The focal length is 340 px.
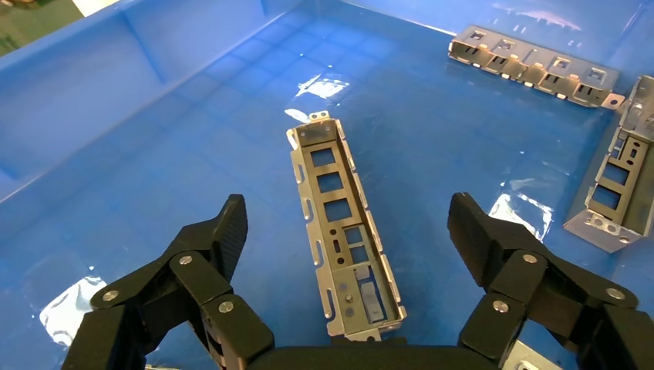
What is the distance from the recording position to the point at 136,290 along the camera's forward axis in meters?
0.10

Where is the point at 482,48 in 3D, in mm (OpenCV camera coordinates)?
(120, -109, 258)

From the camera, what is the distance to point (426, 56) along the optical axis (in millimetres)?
275

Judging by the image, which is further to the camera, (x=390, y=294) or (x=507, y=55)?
(x=507, y=55)

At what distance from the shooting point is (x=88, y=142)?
247 millimetres

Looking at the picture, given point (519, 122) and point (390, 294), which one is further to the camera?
point (519, 122)

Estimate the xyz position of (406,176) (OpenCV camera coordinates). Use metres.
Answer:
(0.049, -0.008, 0.212)

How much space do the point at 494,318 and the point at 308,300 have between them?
0.359 feet

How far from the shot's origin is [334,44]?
293 millimetres

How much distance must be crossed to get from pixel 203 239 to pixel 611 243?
196 mm

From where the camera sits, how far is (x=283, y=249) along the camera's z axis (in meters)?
0.19

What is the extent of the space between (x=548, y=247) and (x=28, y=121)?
32.3 centimetres

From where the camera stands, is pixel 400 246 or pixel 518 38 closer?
pixel 400 246

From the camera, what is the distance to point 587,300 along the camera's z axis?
94 millimetres

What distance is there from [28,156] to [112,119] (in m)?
0.06

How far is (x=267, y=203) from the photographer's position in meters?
0.21

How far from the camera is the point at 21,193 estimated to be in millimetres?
226
